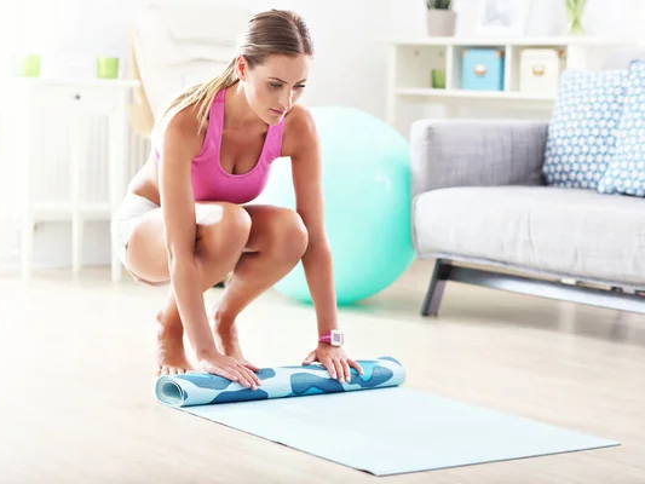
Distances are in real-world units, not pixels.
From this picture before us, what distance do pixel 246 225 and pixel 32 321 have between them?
134 cm

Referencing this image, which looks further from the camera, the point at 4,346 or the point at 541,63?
the point at 541,63

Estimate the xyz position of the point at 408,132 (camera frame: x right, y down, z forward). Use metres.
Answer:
(0.38, -0.48, 7.62)

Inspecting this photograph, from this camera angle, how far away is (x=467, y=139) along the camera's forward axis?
5.16 metres

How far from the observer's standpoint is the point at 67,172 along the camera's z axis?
21.1 feet

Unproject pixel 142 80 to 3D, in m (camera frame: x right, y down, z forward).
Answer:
(-0.64, -0.58, 6.17)

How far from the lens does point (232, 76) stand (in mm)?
3455

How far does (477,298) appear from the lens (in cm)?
565

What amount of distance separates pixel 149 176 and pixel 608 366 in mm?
1177

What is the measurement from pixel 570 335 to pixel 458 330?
1.00 feet

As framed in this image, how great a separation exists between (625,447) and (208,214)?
39.1 inches

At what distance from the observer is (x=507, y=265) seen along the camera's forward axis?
4733mm

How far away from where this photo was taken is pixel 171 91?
20.3 ft

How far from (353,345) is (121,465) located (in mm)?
1685

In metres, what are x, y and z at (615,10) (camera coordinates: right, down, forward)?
(1.12, -0.89, 6.63)

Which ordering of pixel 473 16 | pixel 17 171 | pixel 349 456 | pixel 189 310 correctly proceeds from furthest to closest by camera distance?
pixel 473 16 > pixel 17 171 > pixel 189 310 > pixel 349 456

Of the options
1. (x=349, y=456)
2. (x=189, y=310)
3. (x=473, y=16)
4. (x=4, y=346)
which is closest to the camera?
(x=349, y=456)

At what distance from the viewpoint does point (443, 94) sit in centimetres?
703

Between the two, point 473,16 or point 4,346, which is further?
point 473,16

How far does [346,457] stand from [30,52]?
3805mm

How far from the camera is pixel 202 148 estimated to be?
3.45 m

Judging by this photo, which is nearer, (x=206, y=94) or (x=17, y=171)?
(x=206, y=94)

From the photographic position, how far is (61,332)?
4.42m
